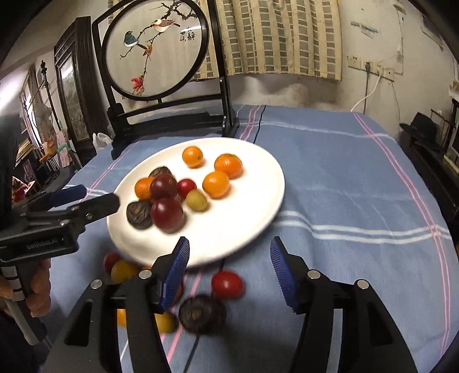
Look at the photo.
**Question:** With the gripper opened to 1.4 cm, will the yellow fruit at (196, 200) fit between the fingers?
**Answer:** Nope

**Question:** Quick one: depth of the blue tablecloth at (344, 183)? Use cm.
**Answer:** 24.2

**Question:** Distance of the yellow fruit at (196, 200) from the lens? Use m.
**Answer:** 0.219

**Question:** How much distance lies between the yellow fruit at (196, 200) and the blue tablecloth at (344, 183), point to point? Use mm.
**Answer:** 228

